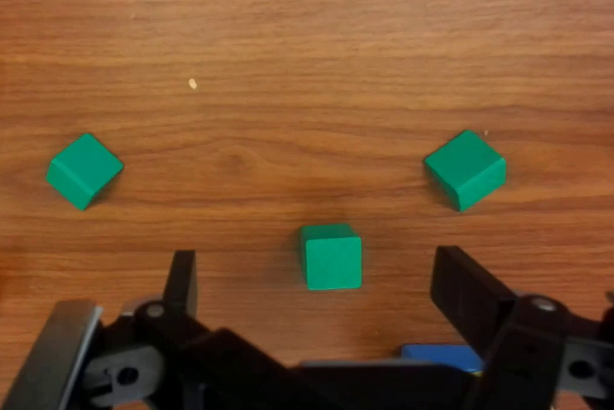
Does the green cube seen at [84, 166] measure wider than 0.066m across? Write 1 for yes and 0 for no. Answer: 0
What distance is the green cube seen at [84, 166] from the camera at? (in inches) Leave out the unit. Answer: 9.8
